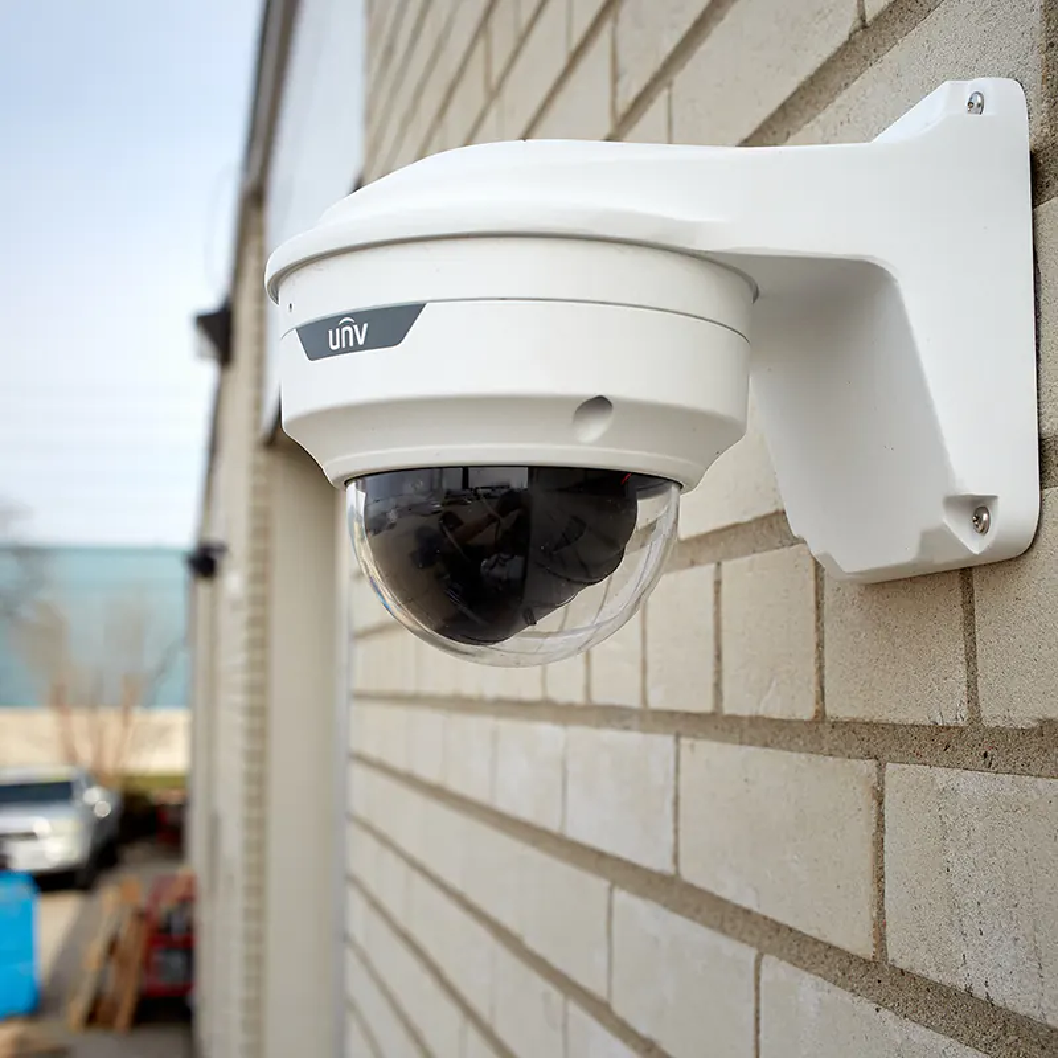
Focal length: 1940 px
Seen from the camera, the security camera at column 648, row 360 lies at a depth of 50.7 centimetres.
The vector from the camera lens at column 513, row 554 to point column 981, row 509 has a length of 13.3 centimetres.
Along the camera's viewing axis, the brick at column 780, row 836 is 69.4 centimetres out.
